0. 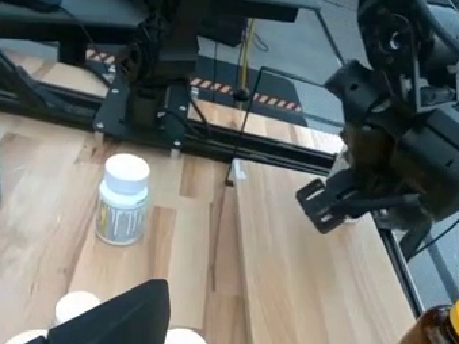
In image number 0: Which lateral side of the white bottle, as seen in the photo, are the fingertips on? right
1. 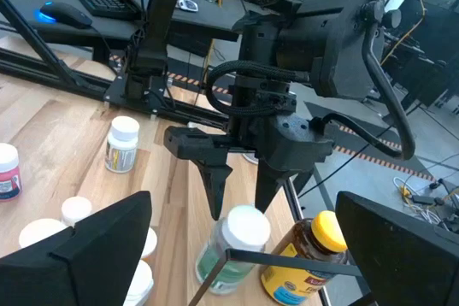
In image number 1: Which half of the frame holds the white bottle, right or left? left
